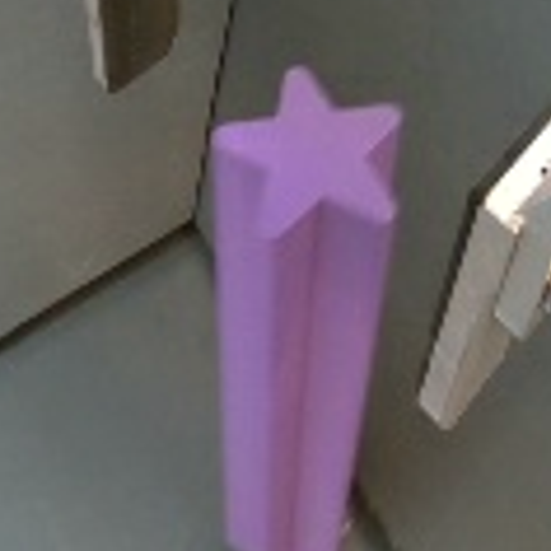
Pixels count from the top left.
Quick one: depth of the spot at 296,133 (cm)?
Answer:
16.9 cm
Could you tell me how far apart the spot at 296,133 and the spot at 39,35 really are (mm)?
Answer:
190 mm
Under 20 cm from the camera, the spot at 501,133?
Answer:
no
